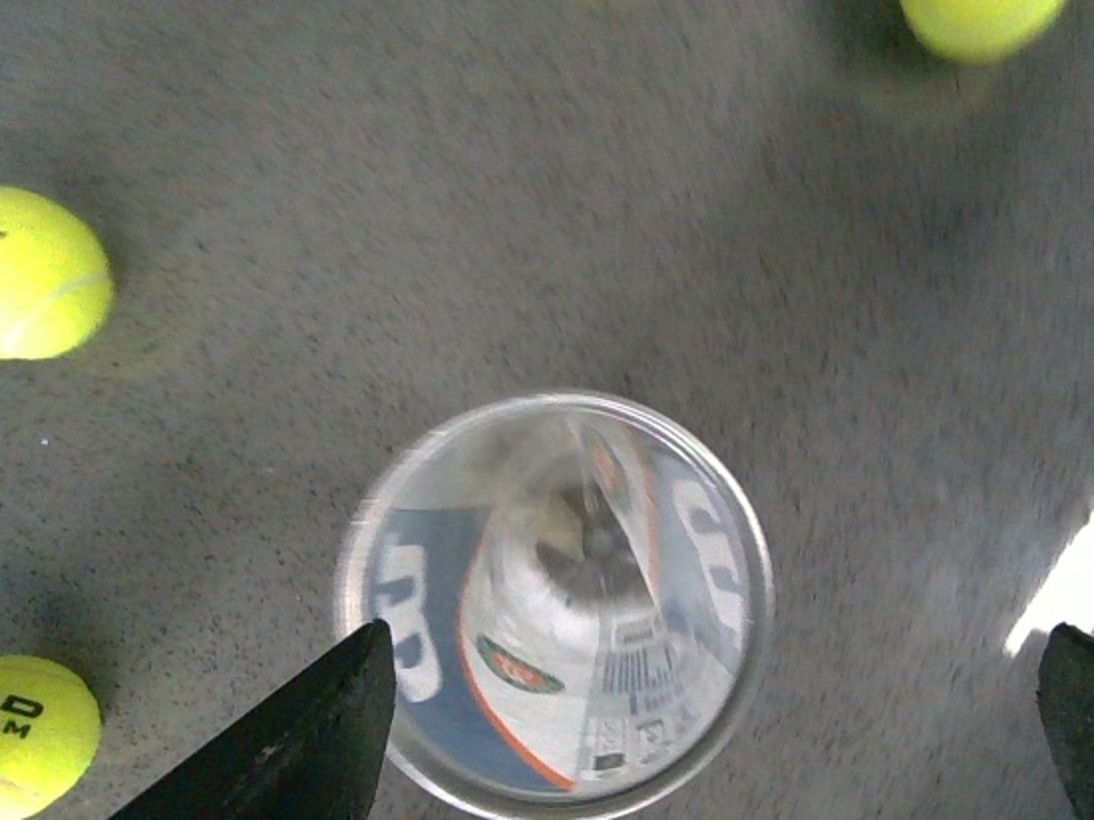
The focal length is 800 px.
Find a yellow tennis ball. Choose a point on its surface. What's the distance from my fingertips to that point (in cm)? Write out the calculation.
Where the fingertips would meet: at (705, 656), depth ≈ 10.2 cm
Yellow tennis ball: at (54, 269), depth ≈ 30.3 cm
Forward = object depth − fingertip depth = 30.3 − 10.2 = 20.1 cm
Right of the fingertips ≈ -23.3 cm
Down from the fingertips ≈ -10.6 cm
Straight-line distance = √(forward² + right² + down²) = √(20.1² + (-23.3)² + (-10.6)²) = 32.5 cm
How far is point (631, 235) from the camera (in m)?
0.346
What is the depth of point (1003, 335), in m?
0.344
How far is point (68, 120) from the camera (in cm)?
35.0
